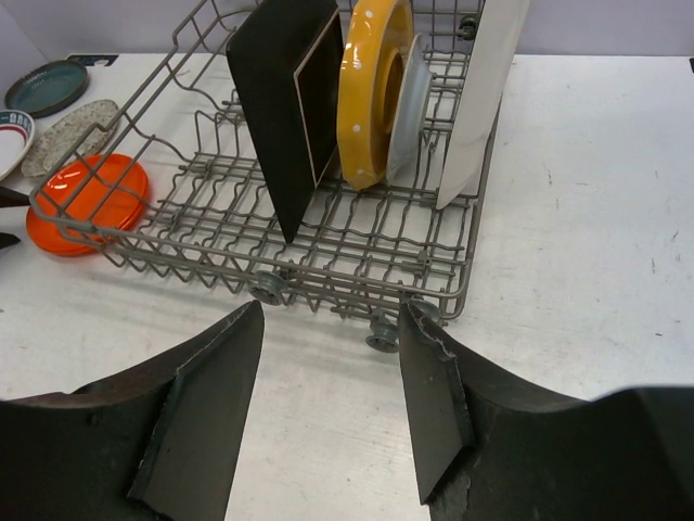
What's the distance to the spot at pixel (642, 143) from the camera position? 465 millimeters
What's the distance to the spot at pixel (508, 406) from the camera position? 61 millimeters
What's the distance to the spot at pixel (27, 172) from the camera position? 593 millimeters
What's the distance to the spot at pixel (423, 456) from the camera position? 103 millimeters
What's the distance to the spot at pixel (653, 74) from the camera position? 522 millimeters
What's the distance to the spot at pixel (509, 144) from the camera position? 492 millimeters
